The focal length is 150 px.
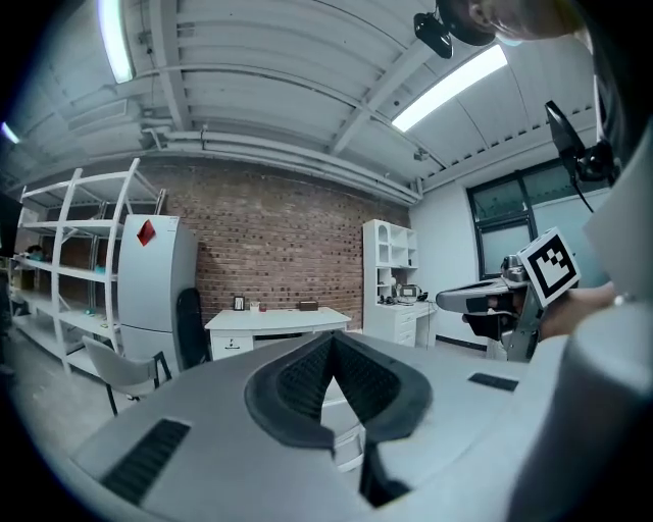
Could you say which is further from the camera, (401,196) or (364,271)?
(401,196)

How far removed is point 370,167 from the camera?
2.236 m

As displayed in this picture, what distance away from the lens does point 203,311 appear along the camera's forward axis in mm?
1291

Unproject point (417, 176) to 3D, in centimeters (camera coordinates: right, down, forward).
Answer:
(159.1, -145.5, 234.6)

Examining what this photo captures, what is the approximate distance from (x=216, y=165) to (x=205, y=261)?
1.157 meters

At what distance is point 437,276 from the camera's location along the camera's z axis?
86.26 inches

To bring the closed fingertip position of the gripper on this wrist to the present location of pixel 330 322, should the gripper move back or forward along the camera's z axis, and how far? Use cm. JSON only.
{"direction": "forward", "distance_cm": 114.6}

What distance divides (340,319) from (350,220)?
4.578ft

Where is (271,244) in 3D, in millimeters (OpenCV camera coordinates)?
(-645, -157, 1680)

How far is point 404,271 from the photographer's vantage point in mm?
2497

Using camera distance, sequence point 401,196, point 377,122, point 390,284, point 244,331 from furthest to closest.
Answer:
point 401,196
point 390,284
point 377,122
point 244,331

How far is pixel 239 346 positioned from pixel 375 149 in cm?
270.3

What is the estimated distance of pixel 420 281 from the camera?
2.445m

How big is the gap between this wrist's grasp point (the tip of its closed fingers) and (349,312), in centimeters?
205.9

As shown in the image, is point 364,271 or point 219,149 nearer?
point 219,149

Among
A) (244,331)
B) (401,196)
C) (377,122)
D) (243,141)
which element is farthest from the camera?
(401,196)

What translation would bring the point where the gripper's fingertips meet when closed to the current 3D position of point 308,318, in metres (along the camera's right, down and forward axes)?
(-0.192, 0.501, 1.232)

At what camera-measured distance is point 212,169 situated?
4.676 ft

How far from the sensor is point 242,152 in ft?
4.486

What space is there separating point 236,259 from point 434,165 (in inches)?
123.32

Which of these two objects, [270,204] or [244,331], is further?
[270,204]

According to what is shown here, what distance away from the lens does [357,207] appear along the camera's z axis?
225.7 centimetres

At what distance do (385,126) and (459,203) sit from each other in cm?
160.5

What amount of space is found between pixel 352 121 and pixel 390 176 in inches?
55.88

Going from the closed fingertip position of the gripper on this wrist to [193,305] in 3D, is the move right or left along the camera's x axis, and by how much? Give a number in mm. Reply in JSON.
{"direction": "left", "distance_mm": 1211}

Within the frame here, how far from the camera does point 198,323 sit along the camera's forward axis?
3.641ft

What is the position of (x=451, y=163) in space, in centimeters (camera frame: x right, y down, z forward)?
(195.1, -150.6, 183.3)
